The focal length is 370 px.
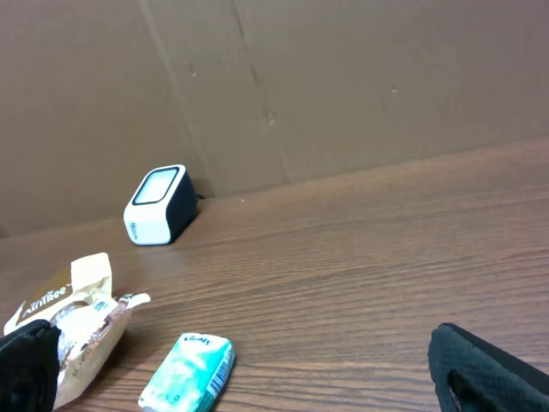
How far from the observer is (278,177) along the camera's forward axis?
26.06 inches

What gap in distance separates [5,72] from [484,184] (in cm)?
84.0

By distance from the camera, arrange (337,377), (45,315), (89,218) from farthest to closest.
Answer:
1. (89,218)
2. (45,315)
3. (337,377)

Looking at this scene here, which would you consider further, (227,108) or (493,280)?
(227,108)

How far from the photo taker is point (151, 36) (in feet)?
1.92

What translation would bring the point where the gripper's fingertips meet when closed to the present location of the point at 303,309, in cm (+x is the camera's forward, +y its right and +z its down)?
(27.6, 3.4, 6.8)

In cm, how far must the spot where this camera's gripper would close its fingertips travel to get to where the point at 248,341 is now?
27.6

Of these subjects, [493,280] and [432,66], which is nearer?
[493,280]

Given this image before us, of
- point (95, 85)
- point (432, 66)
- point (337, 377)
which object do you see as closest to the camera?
point (337, 377)

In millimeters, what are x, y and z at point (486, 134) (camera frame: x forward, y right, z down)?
(559, 310, -105)

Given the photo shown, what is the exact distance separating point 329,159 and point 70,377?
0.47 metres

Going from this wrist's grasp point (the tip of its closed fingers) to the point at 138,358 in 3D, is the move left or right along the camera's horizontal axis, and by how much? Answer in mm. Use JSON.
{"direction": "left", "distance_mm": 134}

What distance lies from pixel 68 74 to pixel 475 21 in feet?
2.16

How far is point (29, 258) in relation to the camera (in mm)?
711

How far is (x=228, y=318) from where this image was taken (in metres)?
0.39

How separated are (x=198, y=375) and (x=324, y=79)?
445mm

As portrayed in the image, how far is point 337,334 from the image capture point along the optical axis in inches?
13.04

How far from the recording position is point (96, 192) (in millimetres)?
778

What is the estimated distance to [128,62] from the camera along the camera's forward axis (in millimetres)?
614

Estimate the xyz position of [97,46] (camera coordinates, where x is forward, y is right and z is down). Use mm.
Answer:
(613, -303, -273)

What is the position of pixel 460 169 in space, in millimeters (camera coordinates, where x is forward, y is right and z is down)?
(529, 257, -50)

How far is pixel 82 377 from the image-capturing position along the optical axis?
0.33 meters

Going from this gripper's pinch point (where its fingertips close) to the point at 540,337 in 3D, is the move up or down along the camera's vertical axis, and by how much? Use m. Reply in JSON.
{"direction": "down", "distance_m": 0.061}

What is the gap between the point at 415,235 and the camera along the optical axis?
1.399 feet

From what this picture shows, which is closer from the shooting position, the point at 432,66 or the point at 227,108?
the point at 432,66

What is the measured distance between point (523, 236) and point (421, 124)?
24.8 cm

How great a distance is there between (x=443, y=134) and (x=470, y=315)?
338mm
